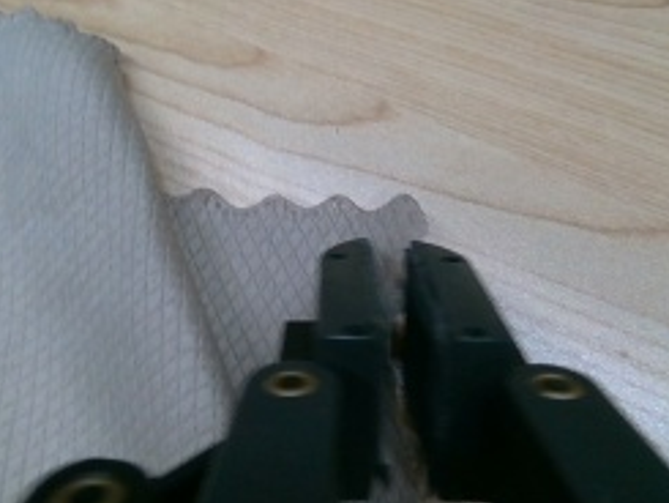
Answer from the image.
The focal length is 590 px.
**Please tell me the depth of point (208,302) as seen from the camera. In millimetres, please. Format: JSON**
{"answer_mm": 101}

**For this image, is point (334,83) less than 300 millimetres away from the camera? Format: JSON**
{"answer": true}

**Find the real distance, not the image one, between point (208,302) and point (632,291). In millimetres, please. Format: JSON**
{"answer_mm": 80}

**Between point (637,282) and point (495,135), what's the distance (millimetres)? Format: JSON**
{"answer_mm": 43}

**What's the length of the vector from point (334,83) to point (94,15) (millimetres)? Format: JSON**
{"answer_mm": 66}

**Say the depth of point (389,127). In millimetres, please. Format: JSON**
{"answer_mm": 133}

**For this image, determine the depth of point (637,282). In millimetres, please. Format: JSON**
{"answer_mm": 114}

